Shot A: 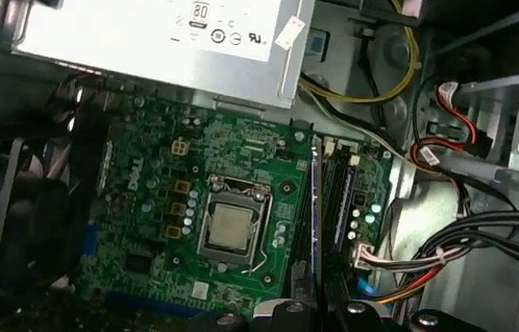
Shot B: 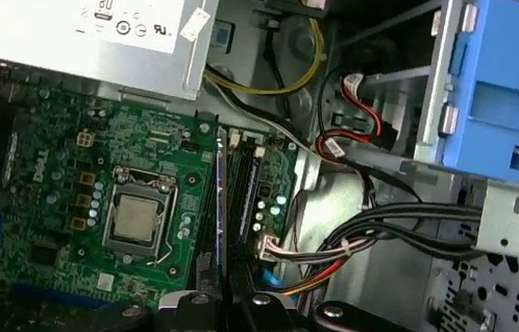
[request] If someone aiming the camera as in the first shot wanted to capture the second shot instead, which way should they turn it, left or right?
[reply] right
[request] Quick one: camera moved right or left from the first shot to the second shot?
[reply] right
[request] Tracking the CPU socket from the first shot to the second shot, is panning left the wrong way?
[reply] no
